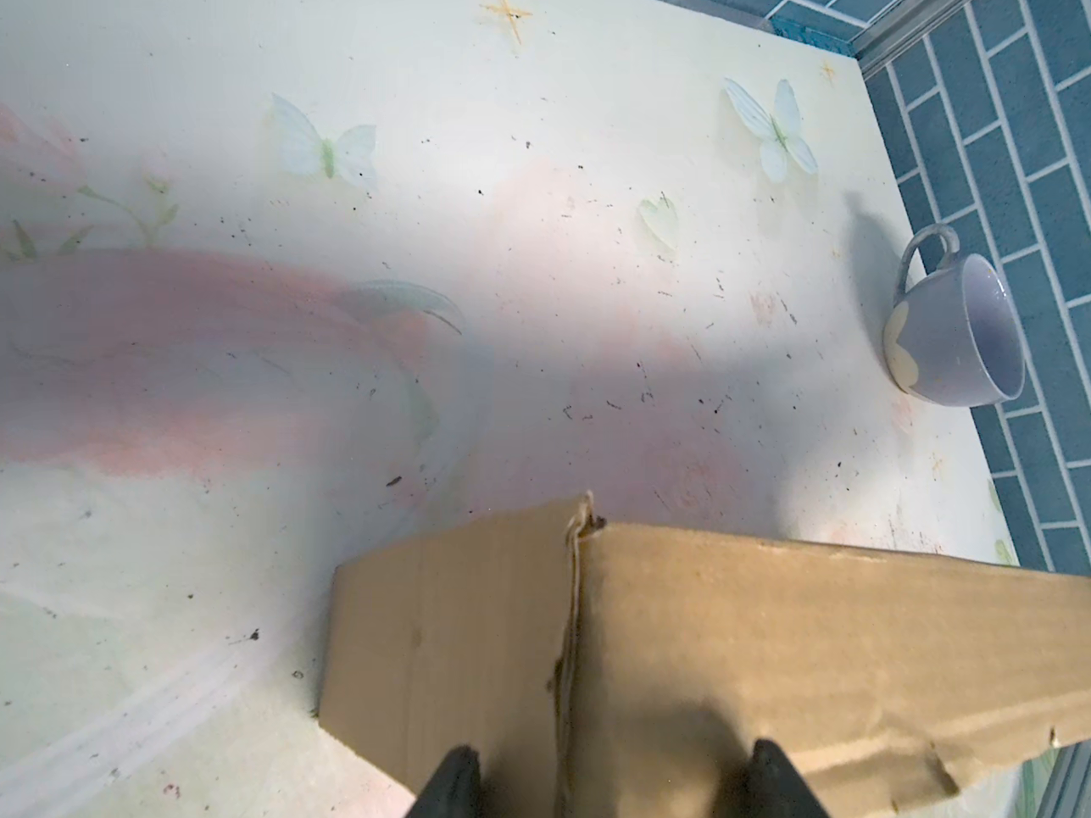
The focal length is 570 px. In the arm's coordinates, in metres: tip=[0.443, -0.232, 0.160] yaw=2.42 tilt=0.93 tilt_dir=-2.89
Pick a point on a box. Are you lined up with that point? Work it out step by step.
Box: pixel (785, 658)
Spot straight below the gripper: (602, 770)
Gap right in the picture ≈ 0.034 m
Gap up in the picture ≈ 0.016 m
Picture right, in the arm's axes = (cos(yaw), sin(yaw)) = (cos(2.42), sin(2.42)) = (-0.751, 0.661)
Picture up, in the arm's axes = (-sin(yaw), cos(yaw)) = (-0.661, -0.751)
Move = gap right × picture right + gap up × picture up = 0.034 × (-0.751, 0.661) + 0.016 × (-0.661, -0.751) = (-0.036, 0.010) m
Target = tip + move = (0.443, -0.232) + (-0.036, 0.010) = (0.407, -0.222) m
Distance to move = √((-0.036)² + 0.010²) = 0.037 m
Lined up (within 0.02 m)? 0.037 ≥ 0.02, so no
